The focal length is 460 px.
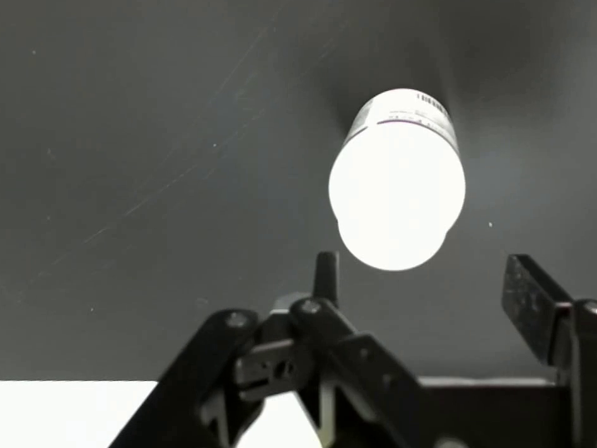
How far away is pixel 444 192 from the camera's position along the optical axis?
0.174 metres

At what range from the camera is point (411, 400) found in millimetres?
80

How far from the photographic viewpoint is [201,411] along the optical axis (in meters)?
0.087

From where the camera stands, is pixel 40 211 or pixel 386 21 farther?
pixel 40 211

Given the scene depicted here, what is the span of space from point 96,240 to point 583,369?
0.314 meters

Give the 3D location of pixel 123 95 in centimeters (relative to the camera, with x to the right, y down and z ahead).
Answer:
(-9.9, -7.3, 27.5)

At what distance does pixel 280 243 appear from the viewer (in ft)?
0.985

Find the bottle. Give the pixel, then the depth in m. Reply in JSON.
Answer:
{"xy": [398, 176], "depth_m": 0.175}

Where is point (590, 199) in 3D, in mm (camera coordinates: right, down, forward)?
(161, -14, 242)

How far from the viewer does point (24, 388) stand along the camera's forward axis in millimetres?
447

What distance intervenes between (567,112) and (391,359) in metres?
0.195

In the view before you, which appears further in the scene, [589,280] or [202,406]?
[589,280]

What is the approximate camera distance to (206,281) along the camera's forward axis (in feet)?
1.081

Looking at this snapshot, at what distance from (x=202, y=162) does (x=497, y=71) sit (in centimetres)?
17.3

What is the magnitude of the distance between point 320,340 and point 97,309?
0.310 m

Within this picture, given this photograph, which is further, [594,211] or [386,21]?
[594,211]

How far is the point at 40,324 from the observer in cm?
39.0

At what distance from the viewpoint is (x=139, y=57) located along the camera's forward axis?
0.262 m
